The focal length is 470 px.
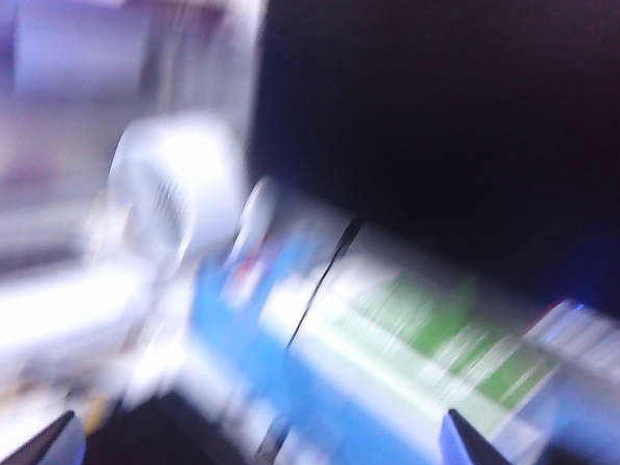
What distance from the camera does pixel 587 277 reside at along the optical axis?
14.36 inches

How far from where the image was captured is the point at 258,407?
1.763ft

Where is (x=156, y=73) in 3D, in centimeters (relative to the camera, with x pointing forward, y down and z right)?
(79.2, -26.6, -25.7)

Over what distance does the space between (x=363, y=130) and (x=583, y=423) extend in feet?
1.076

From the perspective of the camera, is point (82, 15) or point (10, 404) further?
point (82, 15)

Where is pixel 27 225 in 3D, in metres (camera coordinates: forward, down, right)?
(0.762, -0.012, -0.452)

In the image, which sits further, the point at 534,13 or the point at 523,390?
the point at 523,390

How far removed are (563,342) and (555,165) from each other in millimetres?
142

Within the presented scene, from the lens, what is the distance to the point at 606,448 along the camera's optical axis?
0.392 metres

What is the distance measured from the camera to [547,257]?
0.382 meters

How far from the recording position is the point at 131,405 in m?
0.504

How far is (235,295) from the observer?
21.95 inches

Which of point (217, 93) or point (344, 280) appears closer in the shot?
point (344, 280)

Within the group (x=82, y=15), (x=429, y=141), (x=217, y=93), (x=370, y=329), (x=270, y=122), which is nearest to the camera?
(x=429, y=141)

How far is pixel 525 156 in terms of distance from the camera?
1.231 ft

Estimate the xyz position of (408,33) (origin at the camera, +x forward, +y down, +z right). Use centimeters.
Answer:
(41.6, -17.4, 8.6)

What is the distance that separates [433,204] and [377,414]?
0.641ft

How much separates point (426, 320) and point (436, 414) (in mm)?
136

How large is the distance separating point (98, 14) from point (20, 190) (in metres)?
0.299

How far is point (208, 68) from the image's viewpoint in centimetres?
80.5

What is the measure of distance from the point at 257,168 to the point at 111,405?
0.316 metres

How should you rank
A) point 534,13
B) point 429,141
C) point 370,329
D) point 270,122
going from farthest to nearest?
point 270,122
point 370,329
point 429,141
point 534,13

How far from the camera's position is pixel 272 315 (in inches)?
20.44
